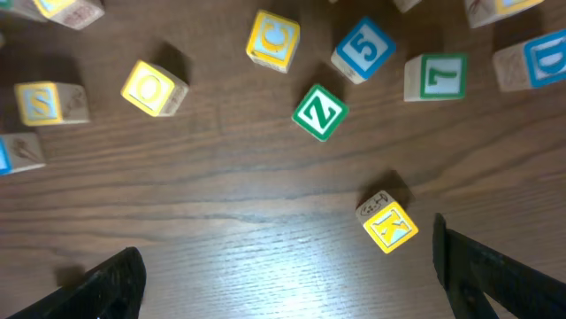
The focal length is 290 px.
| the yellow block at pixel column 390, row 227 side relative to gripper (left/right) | right |
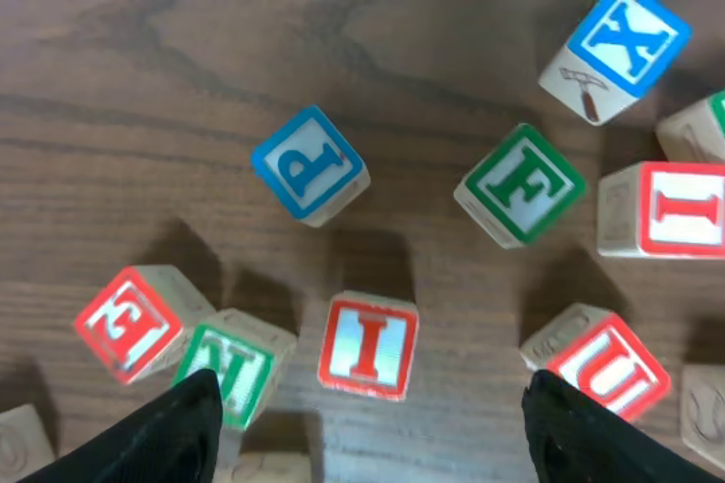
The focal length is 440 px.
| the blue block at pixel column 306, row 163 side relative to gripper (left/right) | left |
